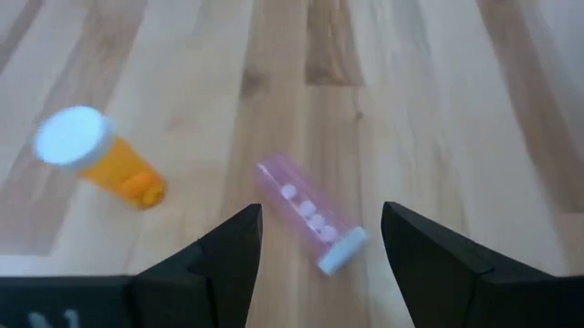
For a straight-on approach to the upright orange bottle seen at (x=101, y=158), what lateral and vertical repositioning does the gripper need first, in centimeters? Reply in plain English. Answer: The offset is 8.8 cm to the left and 1.7 cm up.
Compute the distance from the fingertips to the pink bottle seen at (x=309, y=211). In centimeters, please. Reply in plain English. Answer: 5.0 cm.
How far forward along the tool axis does the upright orange bottle seen at (x=101, y=158) sit relative to the gripper's fingertips, in centimeters? Reply in plain English. Answer: 1.5 cm in the pointing direction.
